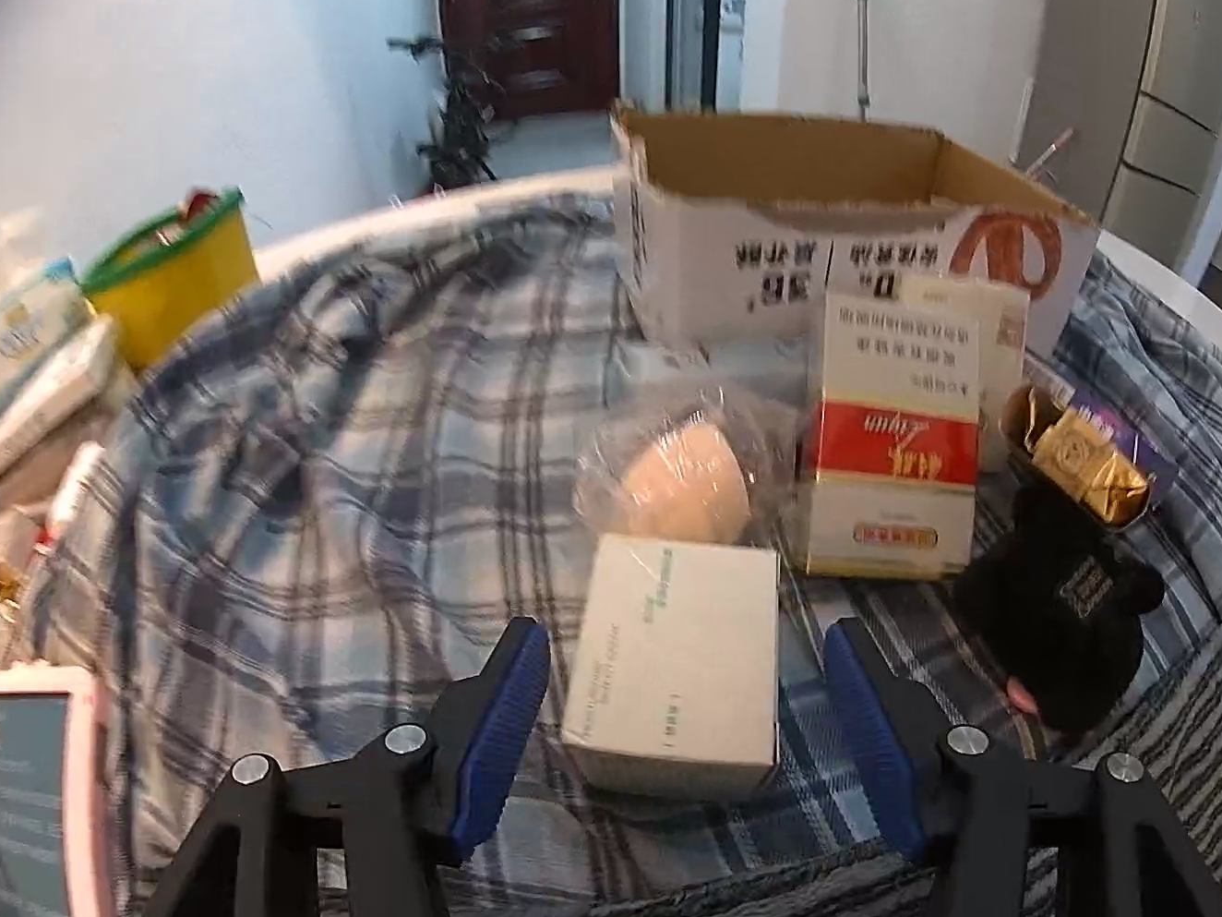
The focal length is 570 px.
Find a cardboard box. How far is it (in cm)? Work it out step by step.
Location: (675, 680)
Endpoints: (574, 659), (777, 679)
Size in the image = sqrt((777 - 574)^2 + (679 - 659)^2) = 204 px
True size: about 4.2 cm
Distance = focal length * true size / size in the image = 570 * 4.2 / 204 = 11.7 cm
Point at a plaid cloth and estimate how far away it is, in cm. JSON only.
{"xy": [316, 521], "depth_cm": 18.4}
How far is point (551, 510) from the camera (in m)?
0.199
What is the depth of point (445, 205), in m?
0.416
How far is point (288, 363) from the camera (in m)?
0.222
